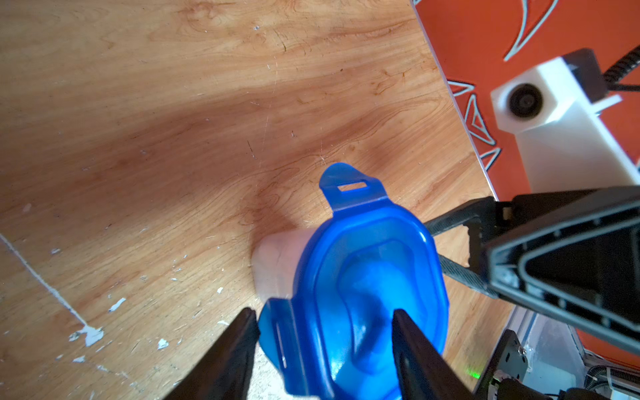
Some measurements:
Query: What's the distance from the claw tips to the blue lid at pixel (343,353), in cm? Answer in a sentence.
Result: The blue lid at pixel (343,353) lies roughly 1.4 centimetres from the fingertips.
